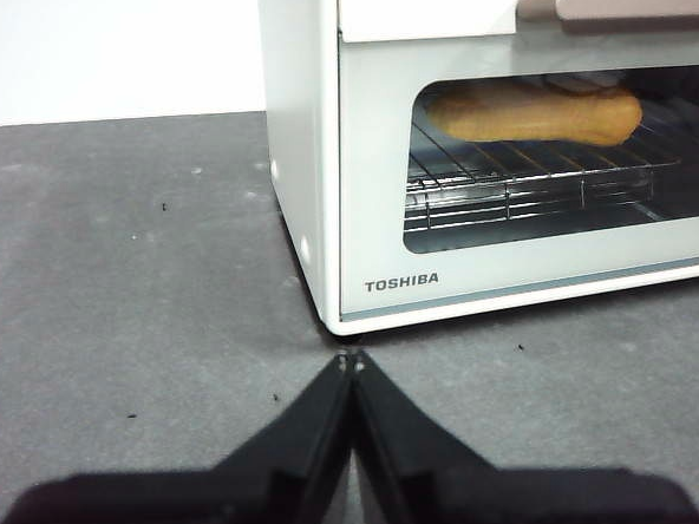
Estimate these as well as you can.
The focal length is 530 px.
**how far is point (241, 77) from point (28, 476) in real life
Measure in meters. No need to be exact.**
0.57 meters

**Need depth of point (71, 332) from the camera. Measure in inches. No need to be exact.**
13 inches

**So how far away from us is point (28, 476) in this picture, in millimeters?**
239 millimeters

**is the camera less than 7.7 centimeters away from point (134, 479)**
yes

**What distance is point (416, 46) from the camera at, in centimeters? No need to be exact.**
22 centimeters

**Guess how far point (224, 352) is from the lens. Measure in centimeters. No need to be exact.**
31 centimeters

